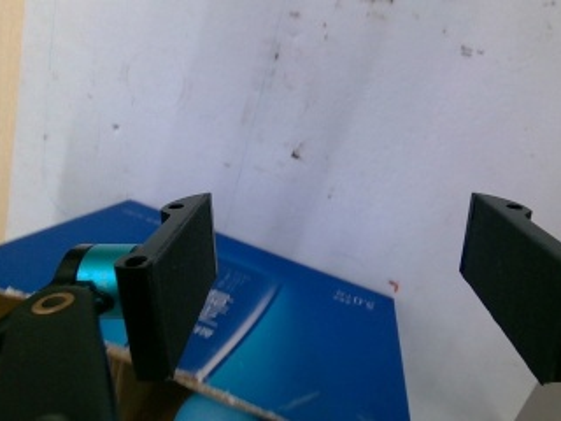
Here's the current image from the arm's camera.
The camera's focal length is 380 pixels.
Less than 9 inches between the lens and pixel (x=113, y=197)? Nope
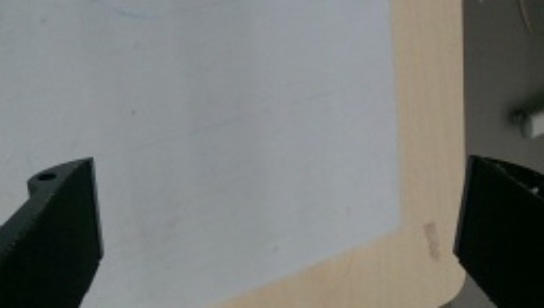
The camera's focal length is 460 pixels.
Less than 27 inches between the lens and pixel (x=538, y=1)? Nope
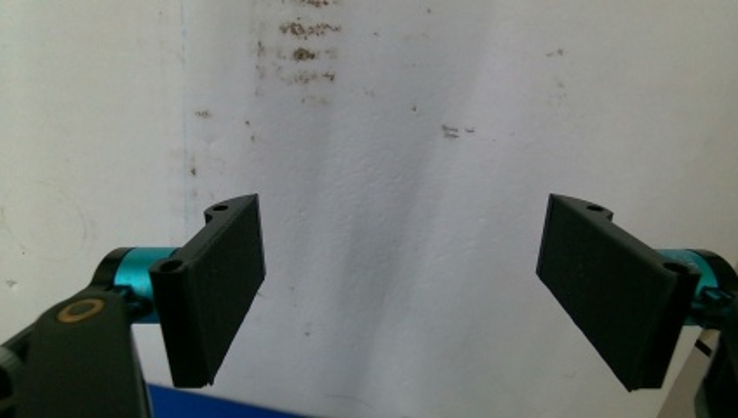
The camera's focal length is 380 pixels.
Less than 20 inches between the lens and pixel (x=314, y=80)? Yep
